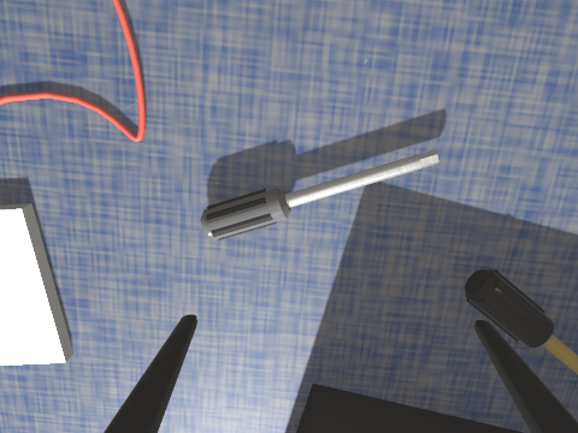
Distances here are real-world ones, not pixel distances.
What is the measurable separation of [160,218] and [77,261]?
61mm

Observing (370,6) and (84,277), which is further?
(84,277)

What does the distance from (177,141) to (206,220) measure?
1.86 inches

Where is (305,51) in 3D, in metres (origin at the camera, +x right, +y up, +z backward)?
(0.008, 0.086, -0.240)

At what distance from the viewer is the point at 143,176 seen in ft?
0.88

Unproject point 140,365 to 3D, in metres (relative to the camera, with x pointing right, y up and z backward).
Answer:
(-0.099, -0.099, -0.312)

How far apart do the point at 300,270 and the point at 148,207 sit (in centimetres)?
9.7

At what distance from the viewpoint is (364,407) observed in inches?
11.82

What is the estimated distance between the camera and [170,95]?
0.25 m

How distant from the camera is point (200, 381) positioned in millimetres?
314

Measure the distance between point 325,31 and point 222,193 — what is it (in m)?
0.10

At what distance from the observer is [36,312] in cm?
29.1

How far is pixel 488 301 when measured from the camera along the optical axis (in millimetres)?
256

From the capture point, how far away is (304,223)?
272mm

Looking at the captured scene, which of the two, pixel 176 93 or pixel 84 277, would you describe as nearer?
pixel 176 93

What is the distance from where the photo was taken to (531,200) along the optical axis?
0.26 meters

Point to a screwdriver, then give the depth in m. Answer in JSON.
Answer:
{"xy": [281, 202], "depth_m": 0.250}
